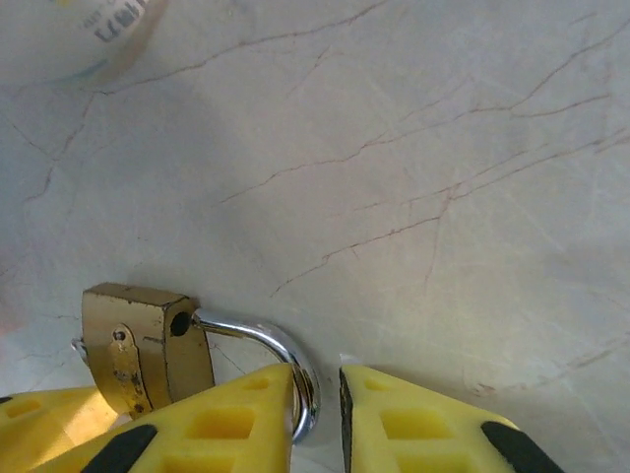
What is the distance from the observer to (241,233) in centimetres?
10.4

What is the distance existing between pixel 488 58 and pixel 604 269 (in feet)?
0.139

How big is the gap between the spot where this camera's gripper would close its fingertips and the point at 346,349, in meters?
0.012

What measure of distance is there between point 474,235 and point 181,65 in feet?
0.270

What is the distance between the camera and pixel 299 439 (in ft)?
0.367

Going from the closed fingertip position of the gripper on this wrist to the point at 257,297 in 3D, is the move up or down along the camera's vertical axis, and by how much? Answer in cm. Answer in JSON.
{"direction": "up", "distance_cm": 1.9}

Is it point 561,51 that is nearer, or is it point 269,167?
point 561,51

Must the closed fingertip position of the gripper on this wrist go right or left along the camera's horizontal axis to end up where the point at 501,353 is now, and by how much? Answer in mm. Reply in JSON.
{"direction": "right", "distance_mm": 38}

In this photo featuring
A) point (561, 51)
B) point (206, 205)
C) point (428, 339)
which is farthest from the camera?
point (206, 205)

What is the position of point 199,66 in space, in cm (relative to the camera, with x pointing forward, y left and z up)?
(9.7, 2.8, 4.3)

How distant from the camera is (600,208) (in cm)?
6.5

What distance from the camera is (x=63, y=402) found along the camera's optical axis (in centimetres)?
14.4

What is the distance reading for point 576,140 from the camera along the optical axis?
6.4cm

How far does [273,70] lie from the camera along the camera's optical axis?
0.087 m

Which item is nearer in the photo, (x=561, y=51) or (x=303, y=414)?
(x=561, y=51)

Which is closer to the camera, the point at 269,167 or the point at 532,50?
the point at 532,50

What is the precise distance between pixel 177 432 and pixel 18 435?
0.110 meters

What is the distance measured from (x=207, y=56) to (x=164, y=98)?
19 millimetres

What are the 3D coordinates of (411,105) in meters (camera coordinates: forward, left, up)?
(0.075, -0.020, 0.026)

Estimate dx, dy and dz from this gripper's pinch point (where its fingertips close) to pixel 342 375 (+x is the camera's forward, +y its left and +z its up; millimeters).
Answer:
(-3, -6, 3)

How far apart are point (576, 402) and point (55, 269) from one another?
17.7 cm

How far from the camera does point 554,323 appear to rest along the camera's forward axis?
0.074m

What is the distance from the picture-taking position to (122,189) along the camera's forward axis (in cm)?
12.3

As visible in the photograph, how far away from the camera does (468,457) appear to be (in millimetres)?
57

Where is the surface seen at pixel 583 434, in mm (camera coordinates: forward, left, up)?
(76, -54, -39)

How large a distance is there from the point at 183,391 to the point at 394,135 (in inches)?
3.76

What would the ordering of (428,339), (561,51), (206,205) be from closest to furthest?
1. (561,51)
2. (428,339)
3. (206,205)
